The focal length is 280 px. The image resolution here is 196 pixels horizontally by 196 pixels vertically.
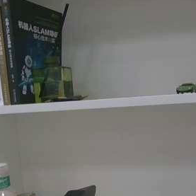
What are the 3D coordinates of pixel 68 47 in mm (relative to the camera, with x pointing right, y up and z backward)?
(-84, 146, -866)

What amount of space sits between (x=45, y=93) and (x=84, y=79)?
0.14 metres

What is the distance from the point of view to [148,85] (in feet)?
2.56

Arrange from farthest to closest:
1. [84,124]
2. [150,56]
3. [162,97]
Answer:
[84,124] → [150,56] → [162,97]

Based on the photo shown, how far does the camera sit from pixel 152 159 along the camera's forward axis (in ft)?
2.54

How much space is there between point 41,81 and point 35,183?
14.21 inches

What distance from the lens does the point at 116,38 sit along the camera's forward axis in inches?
31.90

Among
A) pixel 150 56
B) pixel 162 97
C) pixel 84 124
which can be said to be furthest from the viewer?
pixel 84 124

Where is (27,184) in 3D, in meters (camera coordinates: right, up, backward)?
(-0.228, -0.284, -0.933)

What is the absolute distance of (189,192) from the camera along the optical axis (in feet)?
2.42

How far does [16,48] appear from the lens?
71.8 cm

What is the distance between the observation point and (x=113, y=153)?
0.82 meters

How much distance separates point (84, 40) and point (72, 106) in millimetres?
307

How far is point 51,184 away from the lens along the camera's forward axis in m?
0.90

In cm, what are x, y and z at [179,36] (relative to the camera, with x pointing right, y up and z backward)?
(22.1, 16.7, -74.4)

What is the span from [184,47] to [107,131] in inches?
12.70

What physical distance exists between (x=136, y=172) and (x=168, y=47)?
0.37 m

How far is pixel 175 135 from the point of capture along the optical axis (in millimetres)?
749

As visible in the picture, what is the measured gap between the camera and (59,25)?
863 millimetres

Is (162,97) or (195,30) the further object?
(195,30)

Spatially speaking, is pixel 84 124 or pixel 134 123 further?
pixel 84 124

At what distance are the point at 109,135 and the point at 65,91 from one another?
0.19 metres
